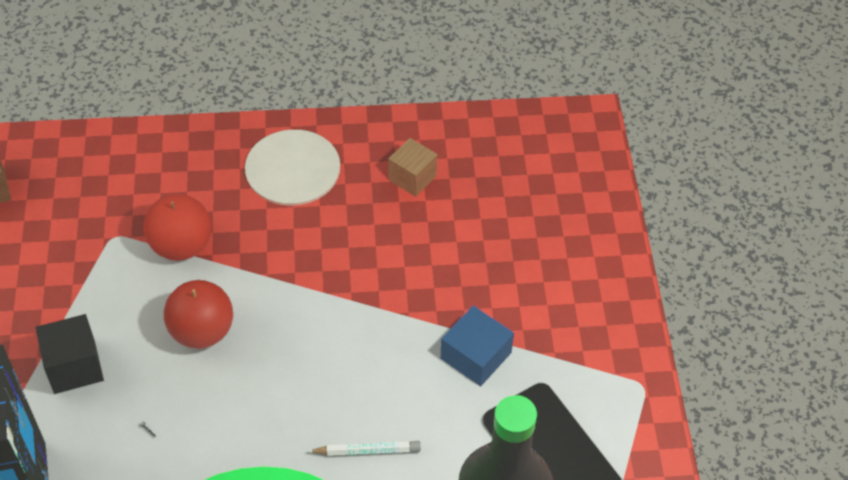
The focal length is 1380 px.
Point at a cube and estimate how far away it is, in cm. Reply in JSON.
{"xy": [412, 167], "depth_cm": 147.9}
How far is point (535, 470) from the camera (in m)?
1.06
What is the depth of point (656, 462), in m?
1.32
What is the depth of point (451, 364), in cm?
137.4
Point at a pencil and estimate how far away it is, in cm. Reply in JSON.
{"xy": [368, 448], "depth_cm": 131.1}
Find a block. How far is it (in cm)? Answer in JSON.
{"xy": [476, 345], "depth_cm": 134.8}
